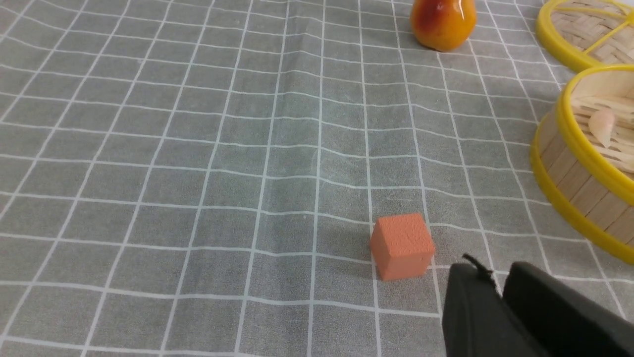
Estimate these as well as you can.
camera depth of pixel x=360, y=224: 14.8 inches.
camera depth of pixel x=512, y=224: 15.5 inches.
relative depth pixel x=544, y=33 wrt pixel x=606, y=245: 8.2 inches.
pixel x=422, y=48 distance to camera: 22.0 inches.
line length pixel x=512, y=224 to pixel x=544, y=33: 13.0 inches.
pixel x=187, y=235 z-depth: 13.7 inches.
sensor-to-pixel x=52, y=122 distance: 16.3 inches.
